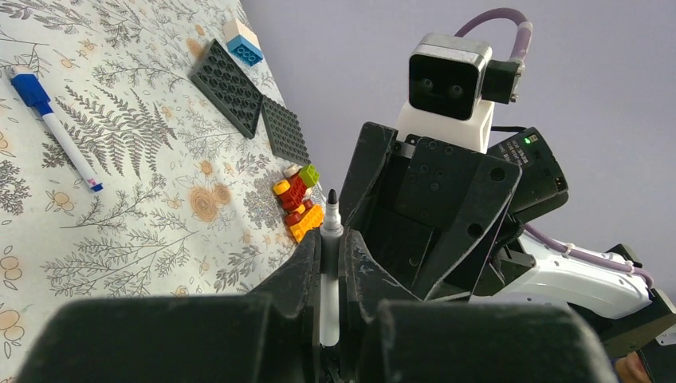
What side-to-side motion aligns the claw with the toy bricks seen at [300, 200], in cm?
6.4 cm to the left
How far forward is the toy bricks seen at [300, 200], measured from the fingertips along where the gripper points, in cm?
28.1 cm
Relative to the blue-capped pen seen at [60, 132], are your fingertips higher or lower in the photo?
Lower
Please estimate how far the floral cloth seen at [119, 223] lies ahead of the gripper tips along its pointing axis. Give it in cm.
9.5 cm
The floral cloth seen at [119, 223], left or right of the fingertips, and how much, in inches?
7.7 in to the left
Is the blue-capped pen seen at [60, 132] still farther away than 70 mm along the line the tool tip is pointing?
Yep
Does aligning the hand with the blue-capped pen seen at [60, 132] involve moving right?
Nope
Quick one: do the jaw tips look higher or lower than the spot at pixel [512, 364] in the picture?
Higher
